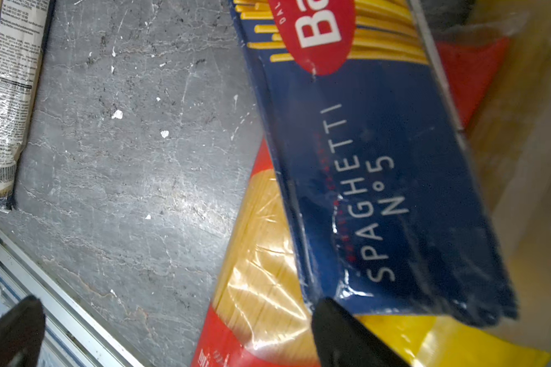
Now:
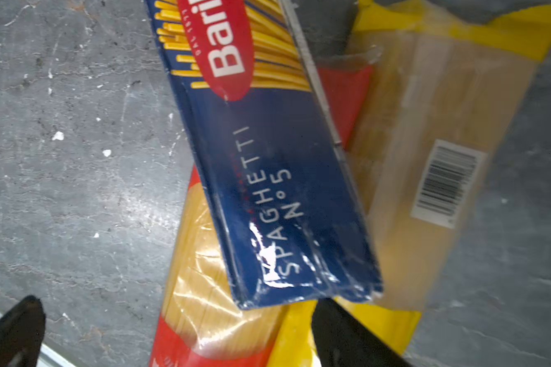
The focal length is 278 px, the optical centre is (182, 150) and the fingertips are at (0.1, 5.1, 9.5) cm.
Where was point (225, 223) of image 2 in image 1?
[300, 215]
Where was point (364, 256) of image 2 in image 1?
[492, 272]
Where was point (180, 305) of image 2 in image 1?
[234, 299]
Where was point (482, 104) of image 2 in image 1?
out of view
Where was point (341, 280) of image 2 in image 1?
[454, 297]
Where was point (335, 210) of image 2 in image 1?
[454, 210]
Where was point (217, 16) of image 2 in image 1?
out of view
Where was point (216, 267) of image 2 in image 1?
[279, 263]
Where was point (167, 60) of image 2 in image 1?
[243, 31]
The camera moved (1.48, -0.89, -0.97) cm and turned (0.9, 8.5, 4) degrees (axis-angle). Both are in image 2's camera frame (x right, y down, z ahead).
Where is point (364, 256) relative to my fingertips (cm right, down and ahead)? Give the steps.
In image 1: (492, 272)
Lens distortion: small
Without the rotation = (492, 272) rotated by (-0.9, -8.5, -4) degrees = (420, 242)
Disparity in x = 420 − 364 = 56 px
Pixels from centre = 420 − 182 = 238 px
Depth = (focal length × move right − pixels from centre × move ahead) ÷ disparity = (278 × 1.48 − 238 × (-0.97)) ÷ 56 = (411.44 − (-230.86)) ÷ 56 = 642.3 ÷ 56 = 11.5 cm
Right of the camera ≈ 7.6 cm
Down from the camera ≈ 4.1 cm
Offset = (right, down, depth) − fingertips = (7.6, 4.1, 11.5) − (0.1, 5.1, 9.5) = (7.5, -1.0, 2.0) cm
Would the fingertips close on that exact spot? no
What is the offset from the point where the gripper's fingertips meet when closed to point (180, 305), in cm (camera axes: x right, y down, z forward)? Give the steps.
In image 1: (234, 299)
Lens distortion: small
Without the rotation = (234, 299) rotated by (-0.9, -8.5, -4) degrees = (203, 299)
Disparity in x = 203 − 180 = 23 px
Pixels from centre = 203 − 182 = 21 px
Depth = (focal length × move right − pixels from centre × move ahead) ÷ disparity = (278 × 1.48 − 21 × (-0.97)) ÷ 23 = (411.44 − (-20.37)) ÷ 23 = 431.81 ÷ 23 = 18.8 cm
Right of the camera ≈ -0.1 cm
Down from the camera ≈ 9.8 cm
Offset = (right, down, depth) − fingertips = (-0.1, 9.8, 18.8) − (0.1, 5.1, 9.5) = (-0.2, 4.7, 9.3) cm
Would the fingertips close on that exact spot? no
